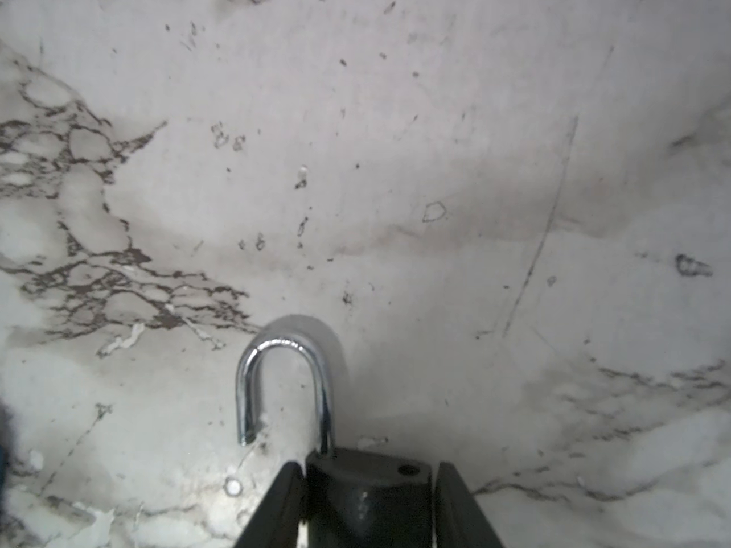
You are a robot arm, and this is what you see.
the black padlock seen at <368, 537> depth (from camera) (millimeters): 87
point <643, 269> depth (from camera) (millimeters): 93
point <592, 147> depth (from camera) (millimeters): 93
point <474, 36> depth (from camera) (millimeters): 95
